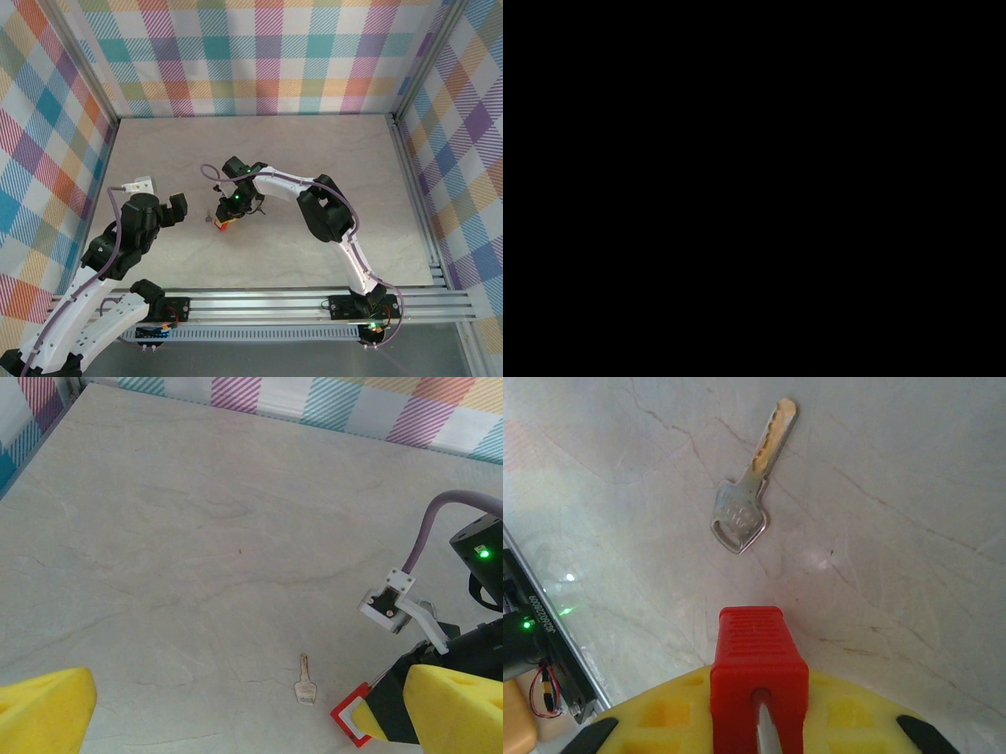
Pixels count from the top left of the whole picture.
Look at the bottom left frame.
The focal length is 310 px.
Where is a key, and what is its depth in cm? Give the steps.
Location: (306, 686)
Endpoints: (305, 654), (305, 705)
Size in pixels = 705 - 654 = 51 px
Physical size ≈ 5.2 cm
Depth = focal length · physical size / size in pixels = 310 · 5.2 / 51 = 31.6 cm
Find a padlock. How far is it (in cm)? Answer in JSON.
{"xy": [349, 724], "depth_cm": 29.0}
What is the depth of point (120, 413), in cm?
51.9
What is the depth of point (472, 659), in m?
0.219
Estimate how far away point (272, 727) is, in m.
0.300
